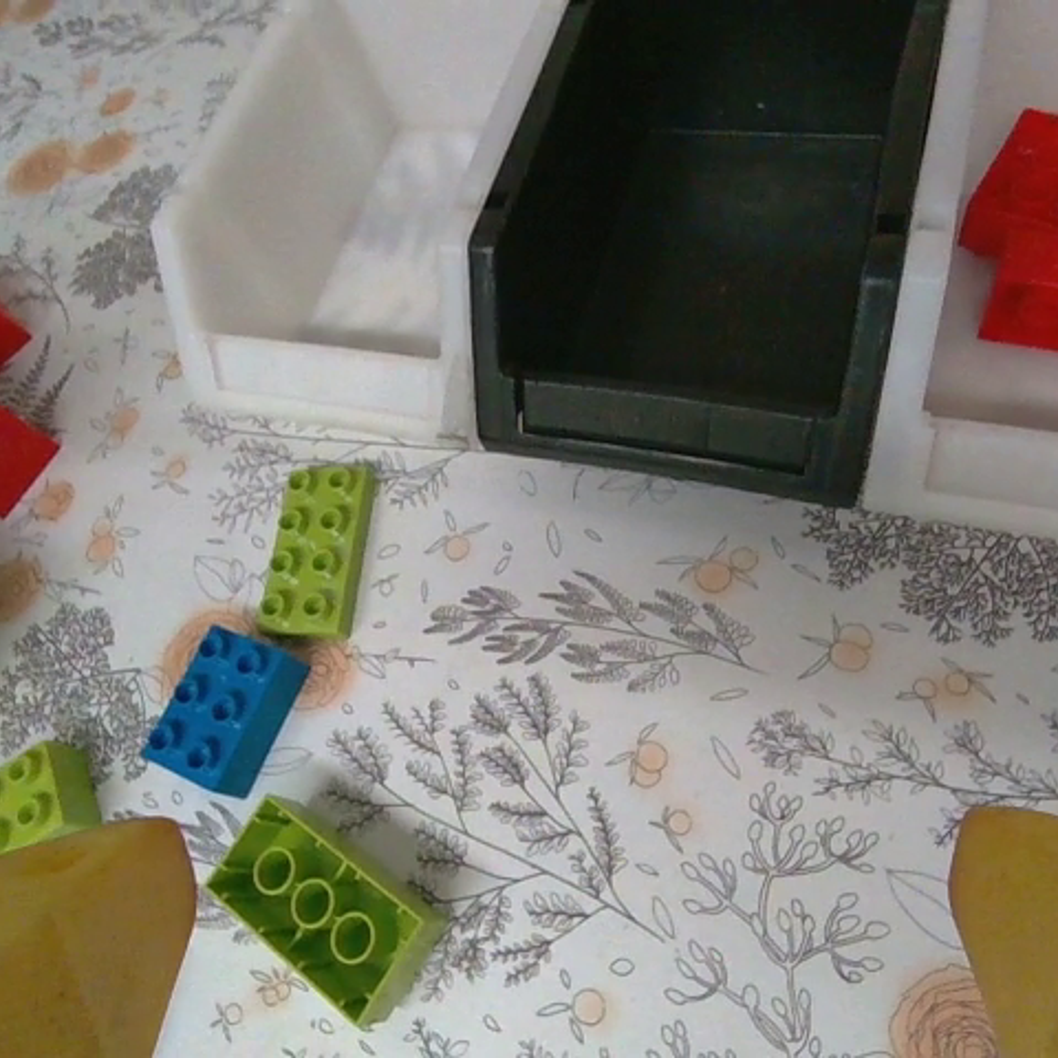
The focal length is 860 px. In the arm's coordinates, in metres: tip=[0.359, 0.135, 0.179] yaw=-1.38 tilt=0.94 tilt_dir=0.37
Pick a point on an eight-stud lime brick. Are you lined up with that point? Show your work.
Eight-stud lime brick: pixel (314, 583)
Where the gripper would land, going straight down: (711, 923)
Gap right in the picture ≈ -0.125 m
Gap up in the picture ≈ 0.111 m
Picture right, in the arm's axes = (cos(yaw), sin(yaw)) = (cos(-1.38), sin(-1.38)) = (0.190, -0.982)
Picture up, in the arm's axes = (-sin(yaw), cos(yaw)) = (0.982, 0.190)
Move = gap right × picture right + gap up × picture up = -0.125 × (0.190, -0.982) + 0.111 × (0.982, 0.190) = (0.085, 0.144) m
Goal = tip + move = (0.359, 0.135) + (0.085, 0.144) = (0.444, 0.279) m
Distance to move = √(0.085² + 0.144²) = 0.167 m
Lined up (within 0.02 m)? 0.167 ≥ 0.02, so no
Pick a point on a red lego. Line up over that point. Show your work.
Red lego: pixel (1048, 166)
Where the gripper would land, going straight down: (711, 923)
Gap right in the picture ≈ 0.134 m
Gap up in the picture ≈ 0.220 m
Picture right, in the arm's axes = (cos(yaw), sin(yaw)) = (cos(-1.38), sin(-1.38)) = (0.190, -0.982)
Picture up, in the arm's axes = (-sin(yaw), cos(yaw)) = (0.982, 0.190)
Move = gap right × picture right + gap up × picture up = 0.134 × (0.190, -0.982) + 0.220 × (0.982, 0.190) = (0.242, -0.090) m
Goal = tip + move = (0.359, 0.135) + (0.242, -0.090) = (0.601, 0.045) m
Distance to move = √(0.242² + (-0.090)²) = 0.258 m
Lined up before moving (within 0.02 m)? 0.258 ≥ 0.02, so no
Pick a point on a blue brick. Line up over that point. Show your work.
Blue brick: pixel (214, 732)
Where the gripper would land, going straight down: (711, 923)
Gap right in the picture ≈ -0.151 m
Gap up in the picture ≈ 0.059 m
Picture right, in the arm's axes = (cos(yaw), sin(yaw)) = (cos(-1.38), sin(-1.38)) = (0.190, -0.982)
Picture up, in the arm's axes = (-sin(yaw), cos(yaw)) = (0.982, 0.190)
Move = gap right × picture right + gap up × picture up = -0.151 × (0.190, -0.982) + 0.059 × (0.982, 0.190) = (0.029, 0.159) m
Goal = tip + move = (0.359, 0.135) + (0.029, 0.159) = (0.388, 0.294) m
Distance to move = √(0.029² + 0.159²) = 0.162 m
Lined up before moving (within 0.02 m)? 0.162 ≥ 0.02, so no
